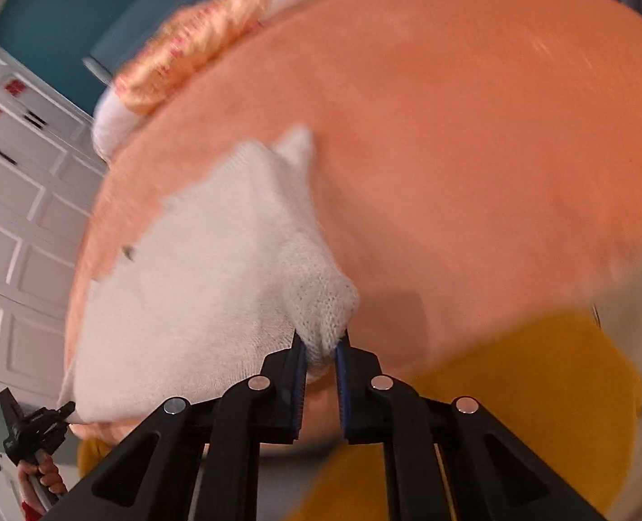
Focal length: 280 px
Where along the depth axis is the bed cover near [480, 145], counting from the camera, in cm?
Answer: 17.7 cm.
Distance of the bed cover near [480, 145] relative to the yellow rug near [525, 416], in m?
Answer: 0.188 m.
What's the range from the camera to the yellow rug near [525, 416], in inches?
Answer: 3.9 in.
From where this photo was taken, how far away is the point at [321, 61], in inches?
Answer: 13.6 in.
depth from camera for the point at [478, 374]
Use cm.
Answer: 12.5 cm.
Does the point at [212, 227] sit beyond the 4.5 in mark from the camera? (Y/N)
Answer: Y.
